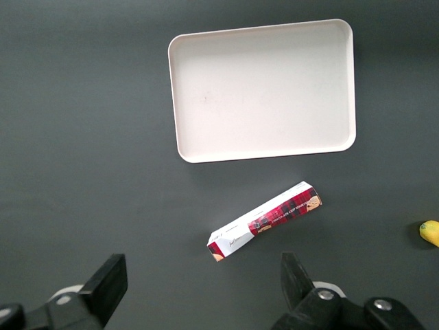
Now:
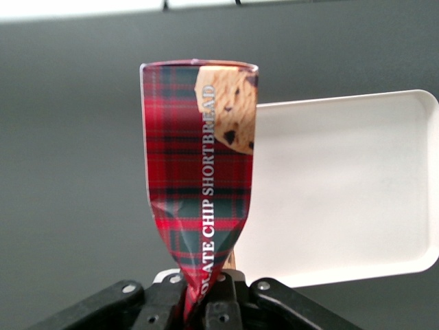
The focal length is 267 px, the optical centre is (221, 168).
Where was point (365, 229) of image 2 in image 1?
[302, 122]
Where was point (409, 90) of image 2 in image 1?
[332, 19]
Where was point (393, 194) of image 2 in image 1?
[322, 96]
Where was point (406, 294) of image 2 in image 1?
[332, 171]
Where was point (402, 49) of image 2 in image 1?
out of view
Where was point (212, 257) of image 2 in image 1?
moved
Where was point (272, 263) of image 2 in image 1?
[234, 146]
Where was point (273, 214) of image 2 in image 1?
[235, 110]
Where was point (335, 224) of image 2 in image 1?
[279, 118]
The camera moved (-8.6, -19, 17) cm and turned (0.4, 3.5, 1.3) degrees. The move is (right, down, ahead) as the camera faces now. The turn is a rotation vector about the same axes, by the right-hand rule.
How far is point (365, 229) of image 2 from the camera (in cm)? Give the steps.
Same point in image 1: (302, 122)
Lens distortion: small
Corrected for the turn = (302, 122) rotated by (-0.4, -3.5, -1.3) degrees = (283, 123)
Parallax in y = 123 − 229 = -106 px
Pixels from centre = 123 − 168 = -45 px
Depth = (focal length × move down − pixels from centre × move ahead) / parallax = (267 × (-19) − (-45) × 17) / (-106) = (-5073 − (-765)) / (-106) = -4308 / (-106) = 40.6 cm
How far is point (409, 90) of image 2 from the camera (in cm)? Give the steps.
Same point in image 1: (332, 19)
Lens distortion: small
Corrected for the turn = (332, 19) rotated by (-0.4, -3.5, -1.3) degrees = (310, 23)
Parallax in x = 310 − 409 = -99 px
Pixels from centre = 310 − 221 = 89 px
Depth = (focal length × move right − pixels from centre × move ahead) / parallax = (267 × (-8.6) − 89 × 17) / (-99) = (-2296.2 − 1513) / (-99) = -3809.2 / (-99) = 38.5 cm
